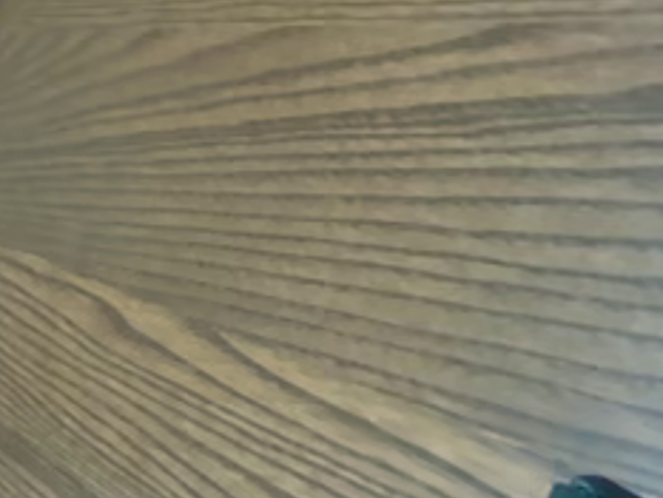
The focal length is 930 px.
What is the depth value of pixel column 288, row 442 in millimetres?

296

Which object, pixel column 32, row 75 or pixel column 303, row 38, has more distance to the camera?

pixel column 32, row 75

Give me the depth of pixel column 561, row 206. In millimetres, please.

267

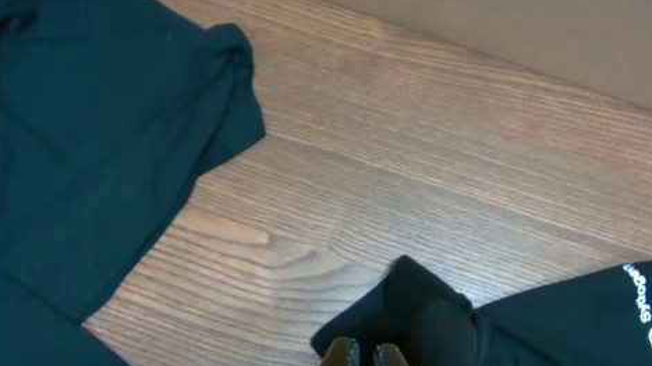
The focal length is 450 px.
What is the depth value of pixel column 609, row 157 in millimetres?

413

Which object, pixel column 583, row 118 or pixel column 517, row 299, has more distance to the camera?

pixel column 583, row 118

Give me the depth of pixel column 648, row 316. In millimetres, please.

337

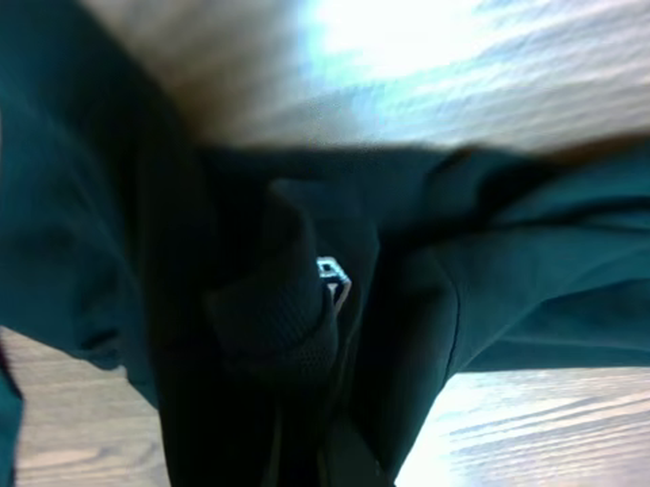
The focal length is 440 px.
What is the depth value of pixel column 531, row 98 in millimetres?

229

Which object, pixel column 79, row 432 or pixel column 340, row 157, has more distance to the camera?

pixel column 79, row 432

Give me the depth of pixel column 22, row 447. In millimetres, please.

312

